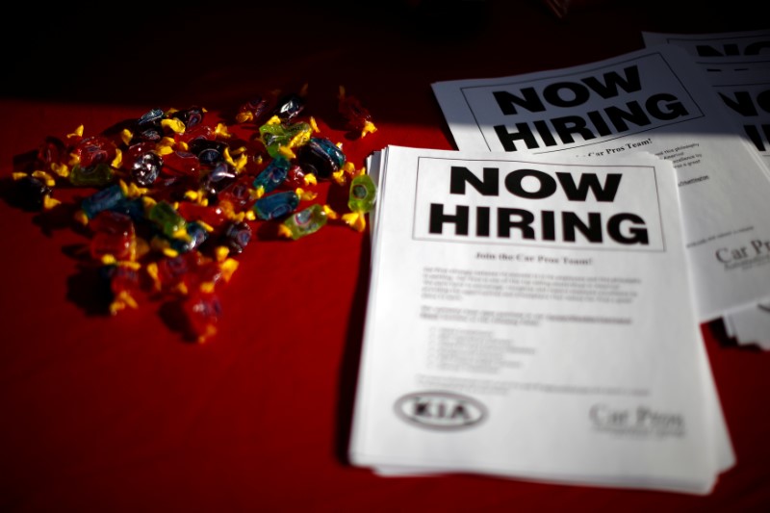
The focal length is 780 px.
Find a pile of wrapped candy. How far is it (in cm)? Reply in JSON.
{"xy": [195, 193], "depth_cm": 53.8}
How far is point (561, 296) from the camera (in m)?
0.493
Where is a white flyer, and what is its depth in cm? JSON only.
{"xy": [534, 325], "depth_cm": 48.1}
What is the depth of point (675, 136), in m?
0.575
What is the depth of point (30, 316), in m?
0.501
